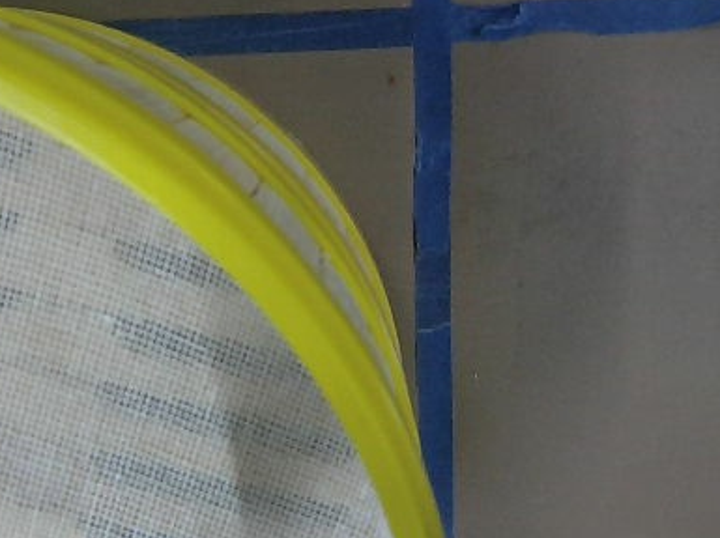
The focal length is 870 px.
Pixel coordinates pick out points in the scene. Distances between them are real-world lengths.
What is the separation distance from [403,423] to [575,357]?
0.425 feet

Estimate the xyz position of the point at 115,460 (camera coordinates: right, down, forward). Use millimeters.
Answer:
(-47, 36, 164)

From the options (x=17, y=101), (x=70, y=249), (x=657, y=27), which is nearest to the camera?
(x=17, y=101)

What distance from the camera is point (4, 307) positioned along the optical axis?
0.510 feet

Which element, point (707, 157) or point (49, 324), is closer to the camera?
point (49, 324)

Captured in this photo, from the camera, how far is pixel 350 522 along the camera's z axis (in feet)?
0.535

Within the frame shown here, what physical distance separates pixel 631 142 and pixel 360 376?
14.1 cm

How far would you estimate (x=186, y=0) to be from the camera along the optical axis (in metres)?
0.225

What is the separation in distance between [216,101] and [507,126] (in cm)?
8.8

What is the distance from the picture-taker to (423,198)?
0.240m

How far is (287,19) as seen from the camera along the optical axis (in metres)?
0.227

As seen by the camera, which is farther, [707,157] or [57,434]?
[707,157]

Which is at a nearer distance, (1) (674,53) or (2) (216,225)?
(2) (216,225)

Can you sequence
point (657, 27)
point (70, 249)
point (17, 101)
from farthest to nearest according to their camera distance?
point (657, 27)
point (70, 249)
point (17, 101)

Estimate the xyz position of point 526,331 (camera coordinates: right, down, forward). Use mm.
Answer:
(48, 18, 250)

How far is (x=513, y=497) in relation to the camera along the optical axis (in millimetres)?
263

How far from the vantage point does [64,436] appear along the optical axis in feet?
0.534

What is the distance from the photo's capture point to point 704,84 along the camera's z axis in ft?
0.771

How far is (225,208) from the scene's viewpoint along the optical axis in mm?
120

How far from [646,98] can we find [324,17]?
0.290 ft

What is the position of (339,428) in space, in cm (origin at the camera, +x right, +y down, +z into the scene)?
(-0.4, 2.9, 15.8)

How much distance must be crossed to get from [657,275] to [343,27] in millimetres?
111

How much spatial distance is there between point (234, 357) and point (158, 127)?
50mm
